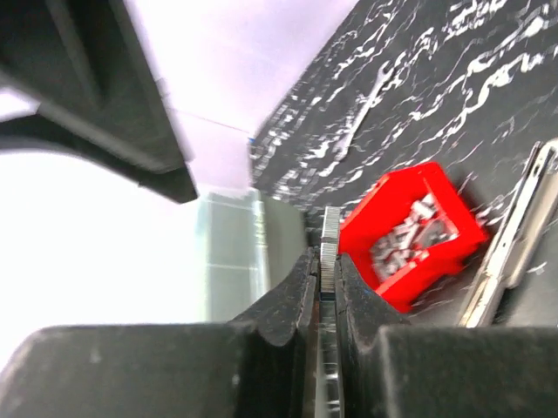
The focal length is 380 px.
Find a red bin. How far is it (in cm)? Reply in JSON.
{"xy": [405, 185], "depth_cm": 46.0}
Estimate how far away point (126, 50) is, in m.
0.156
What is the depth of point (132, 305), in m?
0.662
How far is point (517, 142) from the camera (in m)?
0.408
